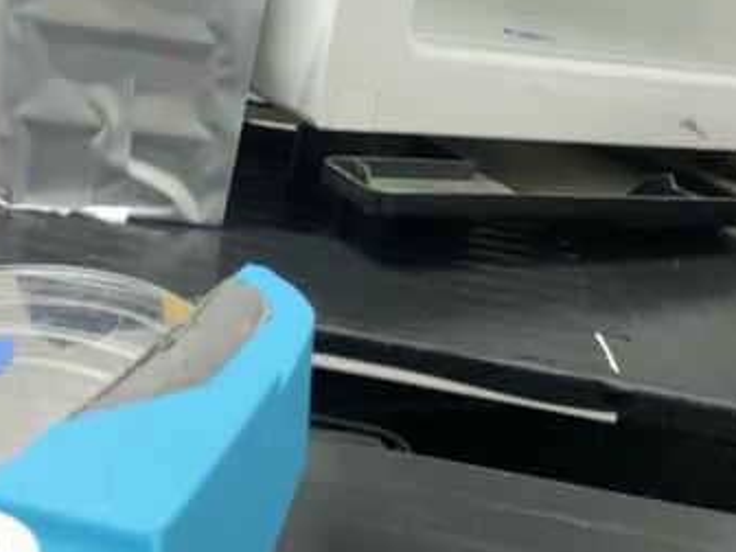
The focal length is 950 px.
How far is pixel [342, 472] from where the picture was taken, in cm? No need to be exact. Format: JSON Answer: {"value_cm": 23}
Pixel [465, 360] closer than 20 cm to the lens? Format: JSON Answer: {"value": false}
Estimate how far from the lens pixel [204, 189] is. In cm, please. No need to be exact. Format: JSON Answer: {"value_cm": 36}
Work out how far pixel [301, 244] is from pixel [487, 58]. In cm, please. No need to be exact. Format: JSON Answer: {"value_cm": 10}
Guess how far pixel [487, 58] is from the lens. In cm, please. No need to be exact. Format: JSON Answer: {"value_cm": 37}
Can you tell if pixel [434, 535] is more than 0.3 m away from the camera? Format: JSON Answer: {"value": false}
